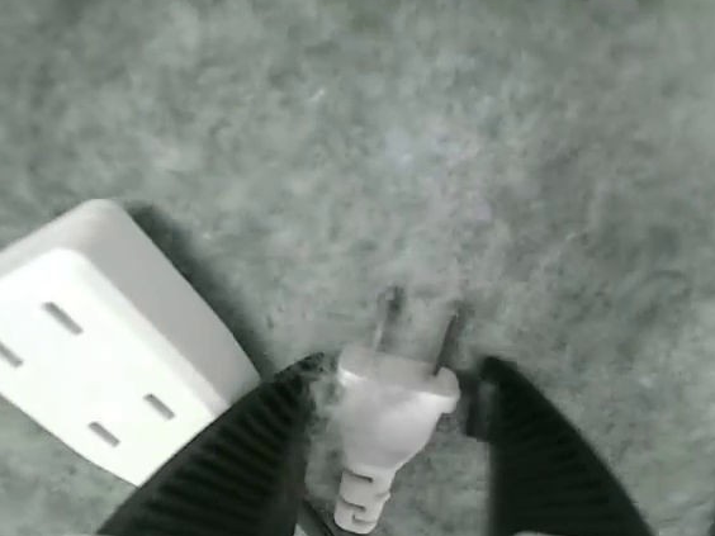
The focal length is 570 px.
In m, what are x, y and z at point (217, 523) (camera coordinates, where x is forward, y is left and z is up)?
(0.085, 0.021, -0.038)

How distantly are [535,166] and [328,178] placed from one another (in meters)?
0.037

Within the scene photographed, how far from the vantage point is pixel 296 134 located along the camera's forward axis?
0.100m

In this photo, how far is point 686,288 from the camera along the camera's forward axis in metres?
0.111

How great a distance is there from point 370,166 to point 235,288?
0.035 meters

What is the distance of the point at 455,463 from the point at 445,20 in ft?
0.302

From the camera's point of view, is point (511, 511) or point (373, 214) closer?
point (511, 511)

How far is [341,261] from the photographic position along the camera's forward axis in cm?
10.9

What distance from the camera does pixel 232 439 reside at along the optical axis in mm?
97

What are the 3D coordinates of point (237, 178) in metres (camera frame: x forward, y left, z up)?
(0.103, 0.021, 0.016)

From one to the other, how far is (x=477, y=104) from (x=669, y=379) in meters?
0.074

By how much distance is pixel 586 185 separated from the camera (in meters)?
0.103

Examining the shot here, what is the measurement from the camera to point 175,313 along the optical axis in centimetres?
10.1

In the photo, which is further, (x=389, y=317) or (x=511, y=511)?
(x=389, y=317)

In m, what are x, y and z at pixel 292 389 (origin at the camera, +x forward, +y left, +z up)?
(0.111, 0.013, -0.024)

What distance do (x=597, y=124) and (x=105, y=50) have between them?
83 millimetres

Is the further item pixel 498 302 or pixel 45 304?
pixel 498 302

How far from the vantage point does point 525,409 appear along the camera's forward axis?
0.103 metres

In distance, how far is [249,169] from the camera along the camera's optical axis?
0.335 feet

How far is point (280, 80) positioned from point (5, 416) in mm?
92

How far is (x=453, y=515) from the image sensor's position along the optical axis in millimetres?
135
